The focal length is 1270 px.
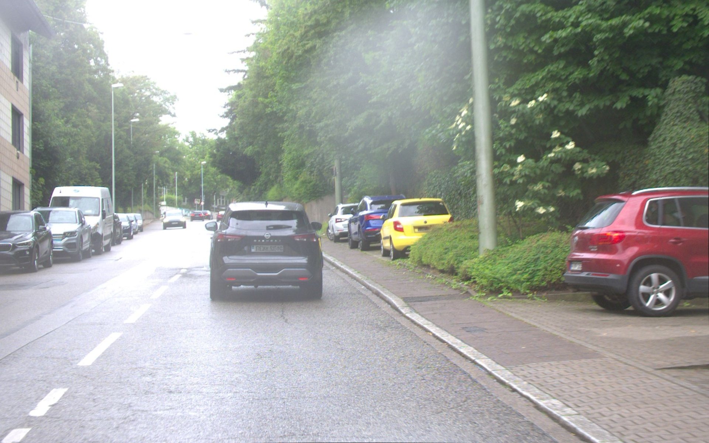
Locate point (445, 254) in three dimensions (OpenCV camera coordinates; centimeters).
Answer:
(177, 70, 2386)

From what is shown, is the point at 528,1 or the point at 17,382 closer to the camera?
the point at 17,382

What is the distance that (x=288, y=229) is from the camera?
19.5 metres

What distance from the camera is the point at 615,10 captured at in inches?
879

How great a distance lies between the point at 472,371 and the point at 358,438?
12.4ft

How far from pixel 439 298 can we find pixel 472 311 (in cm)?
235

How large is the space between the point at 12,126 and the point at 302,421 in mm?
37299

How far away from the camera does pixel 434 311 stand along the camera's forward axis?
59.6ft

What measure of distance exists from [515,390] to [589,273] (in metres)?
6.44

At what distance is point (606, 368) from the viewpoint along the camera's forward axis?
11.6 m

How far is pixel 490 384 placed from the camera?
11.3m

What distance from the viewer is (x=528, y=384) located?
11025 mm

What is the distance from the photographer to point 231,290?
777 inches

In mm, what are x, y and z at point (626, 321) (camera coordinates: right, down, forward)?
(3541, 1342, 16353)

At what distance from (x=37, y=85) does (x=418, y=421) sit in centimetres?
4259

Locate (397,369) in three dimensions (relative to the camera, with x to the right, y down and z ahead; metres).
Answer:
(0.44, 1.47, 12.31)

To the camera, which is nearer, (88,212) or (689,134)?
(689,134)

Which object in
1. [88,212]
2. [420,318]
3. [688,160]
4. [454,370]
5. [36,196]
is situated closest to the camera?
[454,370]

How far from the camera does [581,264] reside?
16851mm

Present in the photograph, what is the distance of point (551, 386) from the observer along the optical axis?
420 inches

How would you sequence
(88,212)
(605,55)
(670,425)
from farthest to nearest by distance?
(88,212) > (605,55) > (670,425)

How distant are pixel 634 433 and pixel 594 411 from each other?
0.95 metres

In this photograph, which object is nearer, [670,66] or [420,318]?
[420,318]
